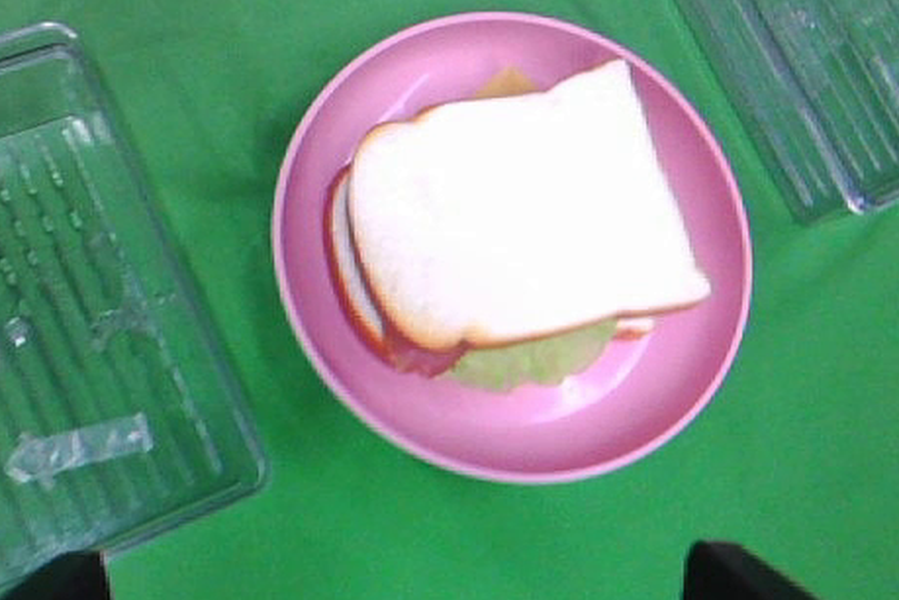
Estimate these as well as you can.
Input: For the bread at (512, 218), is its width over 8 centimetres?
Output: Yes
